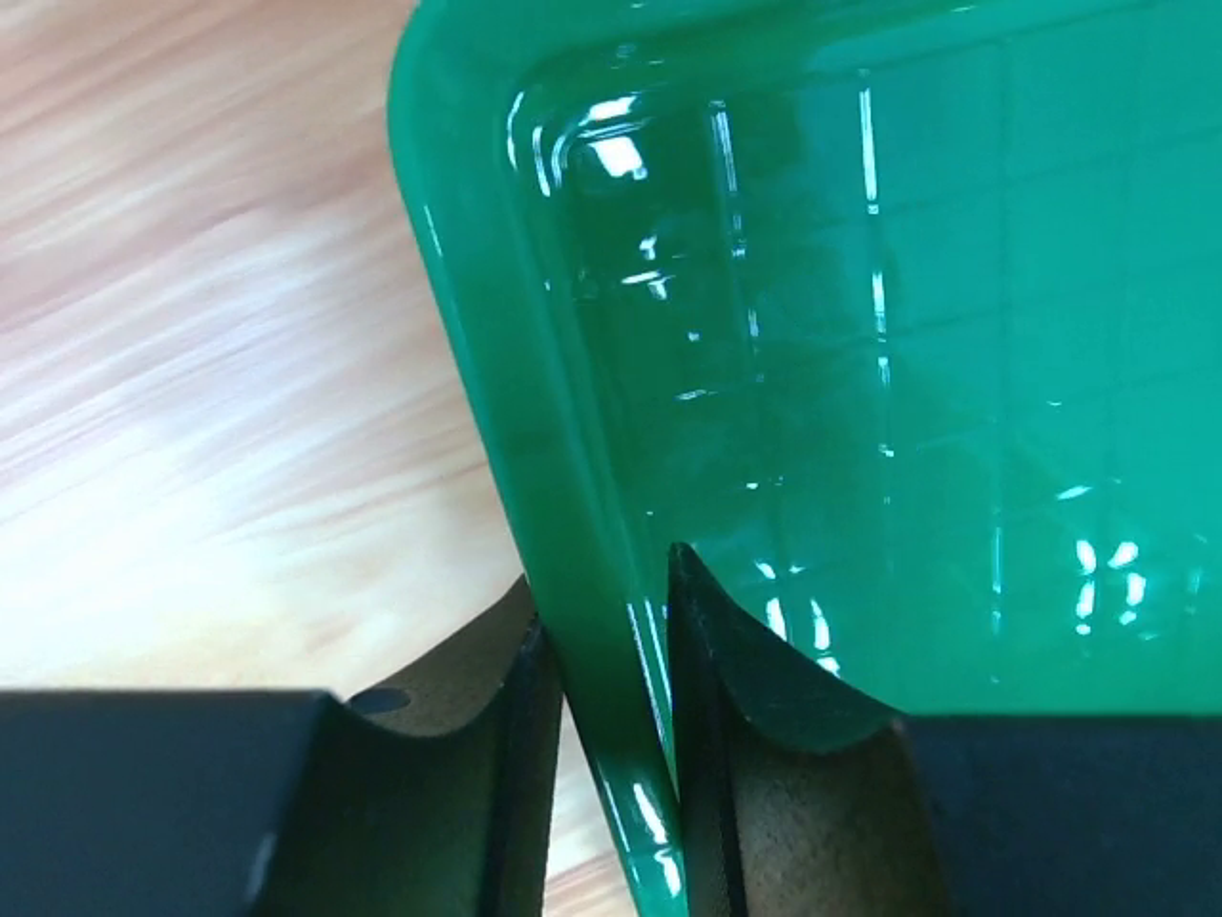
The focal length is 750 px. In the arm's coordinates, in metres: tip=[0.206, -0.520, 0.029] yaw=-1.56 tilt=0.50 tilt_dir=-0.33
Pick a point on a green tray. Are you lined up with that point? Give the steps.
Green tray: at (829, 295)
Spot straight below the gripper: (618, 566)
Gap right in the image ~ 0.043 m
Gap up in the image ~ 0.052 m
Image right, in the arm's axes = (cos(yaw), sin(yaw)) = (cos(-1.56), sin(-1.56)) = (0.011, -1.000)
Image up, in the arm's axes = (-sin(yaw), cos(yaw)) = (1.000, 0.011)
Move = gap right * image right + gap up * image up = 0.043 * (0.011, -1.000) + 0.052 * (1.000, 0.011) = (0.052, -0.042) m
Goal = tip + move = (0.206, -0.520) + (0.052, -0.042) = (0.258, -0.562) m
Distance to move = sqrt(0.052**2 + (-0.042)**2) = 0.067 m
Lined up (within 0.02 m)? 0.067 >= 0.02, so no
